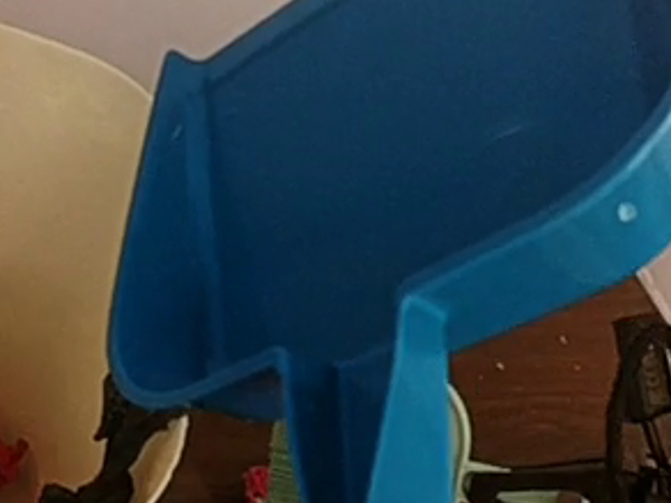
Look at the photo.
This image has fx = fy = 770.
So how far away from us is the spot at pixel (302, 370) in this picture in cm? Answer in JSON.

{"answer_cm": 9.9}

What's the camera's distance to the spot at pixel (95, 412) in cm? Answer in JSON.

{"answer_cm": 33.1}

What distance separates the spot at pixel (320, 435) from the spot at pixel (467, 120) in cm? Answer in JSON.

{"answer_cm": 6.5}

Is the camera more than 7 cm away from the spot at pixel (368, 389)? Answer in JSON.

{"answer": true}

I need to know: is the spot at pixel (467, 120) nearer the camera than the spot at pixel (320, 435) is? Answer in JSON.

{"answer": false}

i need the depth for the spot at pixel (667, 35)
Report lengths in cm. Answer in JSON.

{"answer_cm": 11.0}

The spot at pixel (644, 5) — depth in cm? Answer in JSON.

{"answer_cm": 11.8}

